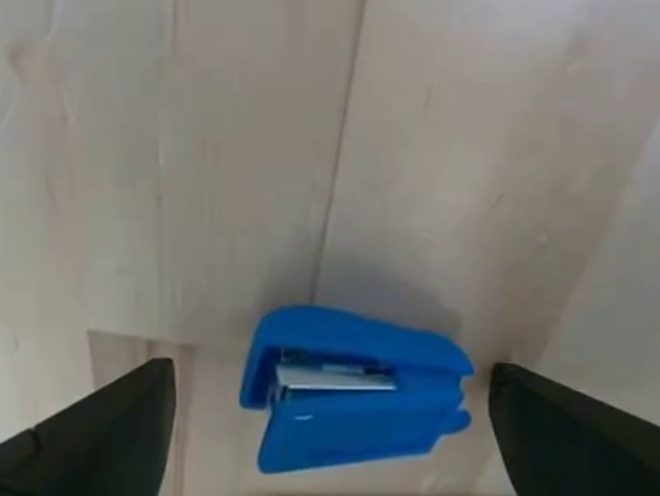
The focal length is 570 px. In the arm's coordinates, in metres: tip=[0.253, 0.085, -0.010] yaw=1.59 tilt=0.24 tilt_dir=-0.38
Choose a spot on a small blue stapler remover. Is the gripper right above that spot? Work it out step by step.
Small blue stapler remover: at (353, 378)
Spot straight below the gripper: (340, 385)
Gap right in the picture: about 0.001 m
Gap up in the picture: about 0.014 m
Picture right, in the arm's axes = (cos(yaw), sin(yaw)) = (cos(1.59), sin(1.59)) = (-0.019, 1.000)
Picture up, in the arm's axes = (-sin(yaw), cos(yaw)) = (-1.000, -0.019)
Move = gap right * picture right + gap up * picture up = 0.001 * (-0.019, 1.000) + 0.014 * (-1.000, -0.019) = (-0.014, 0.001) m
New position = tip + move = (0.253, 0.085) + (-0.014, 0.001) = (0.239, 0.086) m
Length of the move = sqrt((-0.014)^2 + 0.001^2) = 0.014 m
Lined up (within 0.02 m)? 0.014 < 0.02, so yes
